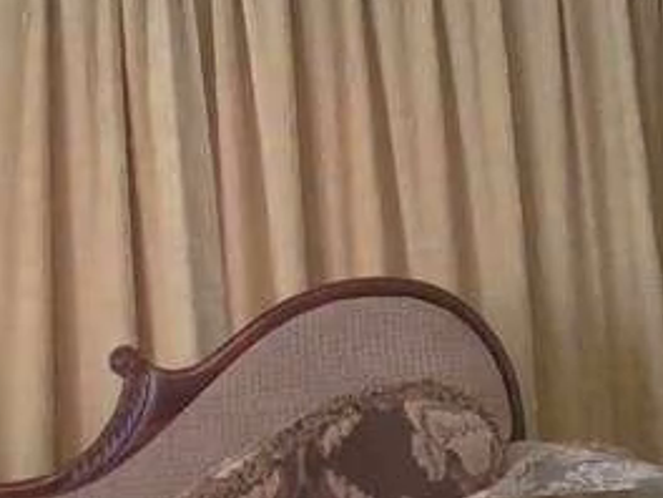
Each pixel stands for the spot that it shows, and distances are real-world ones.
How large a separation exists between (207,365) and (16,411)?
28.09 inches

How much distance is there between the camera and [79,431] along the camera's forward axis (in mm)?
2469

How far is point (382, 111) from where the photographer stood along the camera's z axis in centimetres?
271.5

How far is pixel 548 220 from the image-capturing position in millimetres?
2737

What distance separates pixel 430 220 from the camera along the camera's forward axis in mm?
2692

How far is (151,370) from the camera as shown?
2011mm

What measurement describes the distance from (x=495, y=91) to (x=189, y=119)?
82.1 centimetres

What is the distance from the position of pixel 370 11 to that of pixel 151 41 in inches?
23.62

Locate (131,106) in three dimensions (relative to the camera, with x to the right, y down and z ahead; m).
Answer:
(-0.530, -0.375, 2.593)

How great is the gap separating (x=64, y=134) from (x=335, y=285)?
0.94 m

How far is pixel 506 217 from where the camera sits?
268.8cm

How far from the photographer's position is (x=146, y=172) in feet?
8.42

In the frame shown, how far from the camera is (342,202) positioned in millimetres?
2673

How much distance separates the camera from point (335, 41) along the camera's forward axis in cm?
271.4

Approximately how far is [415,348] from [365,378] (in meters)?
0.12

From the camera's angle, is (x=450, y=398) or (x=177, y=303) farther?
(x=177, y=303)

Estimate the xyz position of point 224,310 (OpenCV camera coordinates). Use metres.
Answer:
(-0.283, 0.162, 2.572)

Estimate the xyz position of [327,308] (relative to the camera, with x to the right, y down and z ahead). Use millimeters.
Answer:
(-11, 124, 2059)

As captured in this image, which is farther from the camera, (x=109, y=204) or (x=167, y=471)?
(x=109, y=204)

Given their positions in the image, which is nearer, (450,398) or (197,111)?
(450,398)

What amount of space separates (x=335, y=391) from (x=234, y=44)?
44.00 inches
